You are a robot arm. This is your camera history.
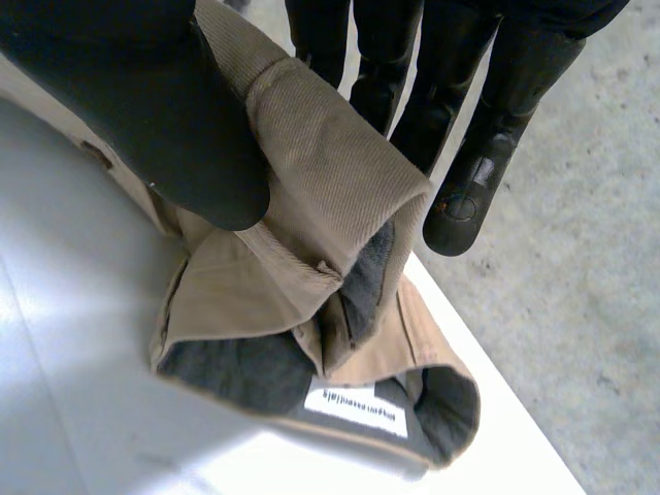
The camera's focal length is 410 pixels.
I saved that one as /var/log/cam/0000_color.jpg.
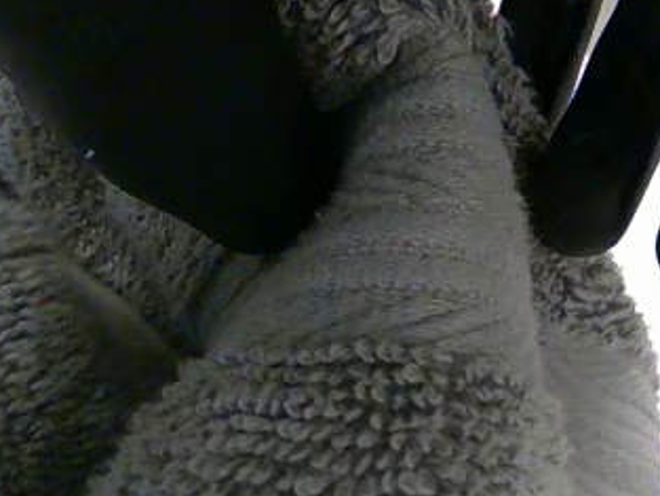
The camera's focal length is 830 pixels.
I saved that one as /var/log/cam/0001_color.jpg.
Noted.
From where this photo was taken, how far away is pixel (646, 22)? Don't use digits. Twelve centimetres
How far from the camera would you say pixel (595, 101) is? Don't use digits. Twelve centimetres
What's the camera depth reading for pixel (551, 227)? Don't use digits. Eleven centimetres
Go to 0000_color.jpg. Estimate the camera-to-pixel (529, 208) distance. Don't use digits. Fifty-six centimetres
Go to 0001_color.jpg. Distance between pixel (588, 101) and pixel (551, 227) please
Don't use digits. Two centimetres
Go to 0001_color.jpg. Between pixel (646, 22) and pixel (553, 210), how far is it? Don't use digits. Three centimetres
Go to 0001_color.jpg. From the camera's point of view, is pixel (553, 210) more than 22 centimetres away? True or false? False
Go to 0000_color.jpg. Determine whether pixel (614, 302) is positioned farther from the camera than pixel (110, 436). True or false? True
